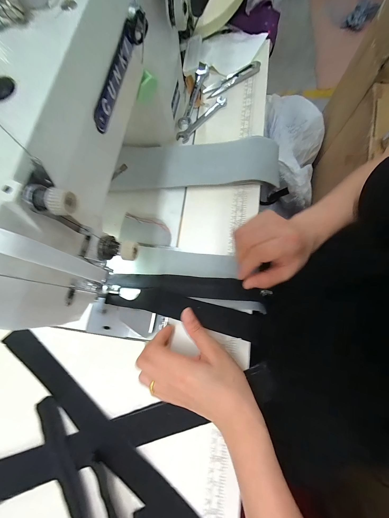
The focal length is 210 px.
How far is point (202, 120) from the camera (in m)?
0.370
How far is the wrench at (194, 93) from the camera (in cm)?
38.8
